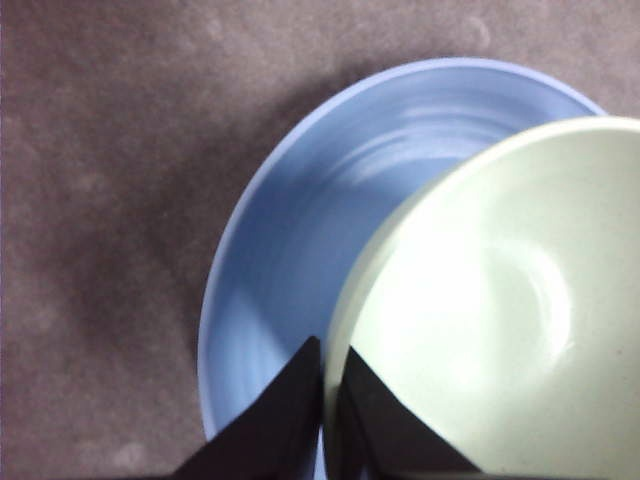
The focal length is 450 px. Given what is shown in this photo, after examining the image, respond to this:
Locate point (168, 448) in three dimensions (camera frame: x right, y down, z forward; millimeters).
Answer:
(-53, 69, 151)

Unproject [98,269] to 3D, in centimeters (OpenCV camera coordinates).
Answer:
(-7.5, 0.9, 14.9)

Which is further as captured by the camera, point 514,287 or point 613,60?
point 613,60

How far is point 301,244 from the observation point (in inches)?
6.32

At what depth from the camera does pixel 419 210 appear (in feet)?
0.335

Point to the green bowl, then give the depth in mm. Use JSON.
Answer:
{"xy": [500, 331], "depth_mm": 169}

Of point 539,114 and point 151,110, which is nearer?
point 151,110

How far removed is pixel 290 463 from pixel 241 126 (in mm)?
120

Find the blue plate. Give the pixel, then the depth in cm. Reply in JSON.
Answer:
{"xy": [291, 260], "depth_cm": 15.9}

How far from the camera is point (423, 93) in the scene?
16.2cm

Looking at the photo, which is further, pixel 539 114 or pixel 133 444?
pixel 539 114

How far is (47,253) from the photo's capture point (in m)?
0.145

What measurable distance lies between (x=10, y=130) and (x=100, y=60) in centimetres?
3.6

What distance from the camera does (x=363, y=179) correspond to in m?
0.169

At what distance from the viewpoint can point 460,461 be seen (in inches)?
2.72

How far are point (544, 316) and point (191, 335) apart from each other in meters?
0.128

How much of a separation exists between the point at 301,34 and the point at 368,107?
44mm

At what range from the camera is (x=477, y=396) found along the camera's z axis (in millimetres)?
167

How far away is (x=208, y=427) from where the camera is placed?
13.2 cm
